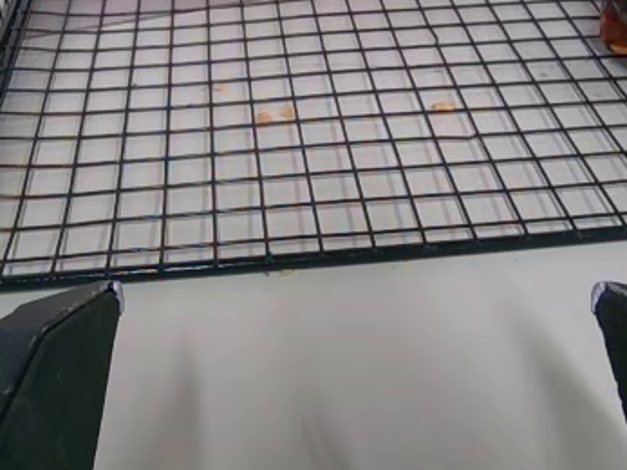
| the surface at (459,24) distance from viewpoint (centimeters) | 26 |
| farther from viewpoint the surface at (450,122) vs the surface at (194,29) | surface at (194,29) |
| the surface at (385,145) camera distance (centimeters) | 21 |
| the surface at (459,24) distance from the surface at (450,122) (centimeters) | 6 |
